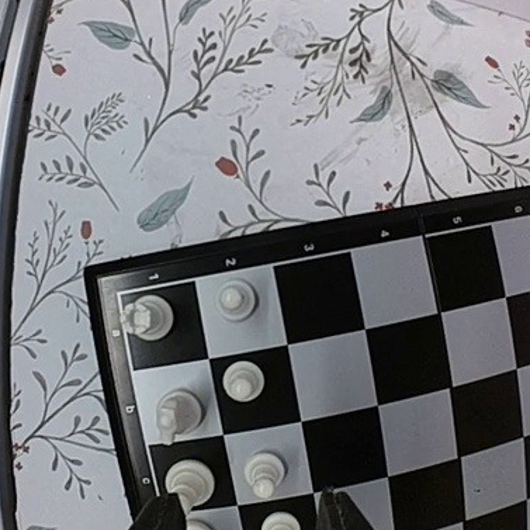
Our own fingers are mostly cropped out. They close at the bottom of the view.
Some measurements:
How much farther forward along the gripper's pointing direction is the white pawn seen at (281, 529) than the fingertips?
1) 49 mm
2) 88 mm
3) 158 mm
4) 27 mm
1
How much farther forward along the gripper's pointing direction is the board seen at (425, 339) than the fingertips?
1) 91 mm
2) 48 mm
1
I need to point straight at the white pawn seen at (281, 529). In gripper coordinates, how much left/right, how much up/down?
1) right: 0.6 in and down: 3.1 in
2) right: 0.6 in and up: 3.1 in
1
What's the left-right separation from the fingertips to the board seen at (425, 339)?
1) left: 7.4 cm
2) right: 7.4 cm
2
